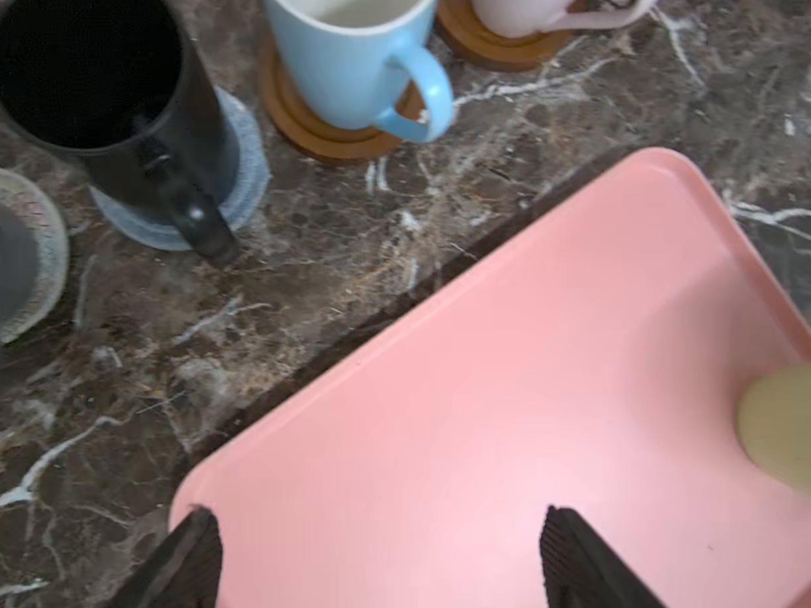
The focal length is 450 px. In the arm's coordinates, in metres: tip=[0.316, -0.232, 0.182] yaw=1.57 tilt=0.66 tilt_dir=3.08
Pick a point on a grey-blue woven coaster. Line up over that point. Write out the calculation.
Grey-blue woven coaster: pixel (251, 173)
Where the gripper would land: (363, 438)
Offset right in the picture ≈ -0.070 m
Offset up in the picture ≈ 0.149 m
Picture right, in the arm's axes = (cos(yaw), sin(yaw)) = (cos(1.57), sin(1.57)) = (0.001, 1.000)
Picture up, in the arm's axes = (-sin(yaw), cos(yaw)) = (-1.000, 0.001)
Move = offset right × picture right + offset up × picture up = -0.070 × (0.001, 1.000) + 0.149 × (-1.000, 0.001) = (-0.149, -0.070) m
New position = tip + move = (0.316, -0.232) + (-0.149, -0.070) = (0.167, -0.302) m
Length of the move = √((-0.149)² + (-0.070)²) = 0.165 m
Already lined up (within 0.02 m)? 0.165 ≥ 0.02, so no
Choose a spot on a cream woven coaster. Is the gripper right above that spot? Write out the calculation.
Cream woven coaster: pixel (42, 242)
Where the gripper would land: (363, 438)
Offset right in the picture ≈ -0.189 m
Offset up in the picture ≈ 0.107 m
Picture right, in the arm's axes = (cos(yaw), sin(yaw)) = (cos(1.57), sin(1.57)) = (0.001, 1.000)
Picture up, in the arm's axes = (-sin(yaw), cos(yaw)) = (-1.000, 0.001)
Move = offset right × picture right + offset up × picture up = -0.189 × (0.001, 1.000) + 0.107 × (-1.000, 0.001) = (-0.107, -0.189) m
New position = tip + move = (0.316, -0.232) + (-0.107, -0.189) = (0.209, -0.421) m
Length of the move = √((-0.107)² + (-0.189)²) = 0.217 m
Lined up (within 0.02 m)? 0.217 ≥ 0.02, so no
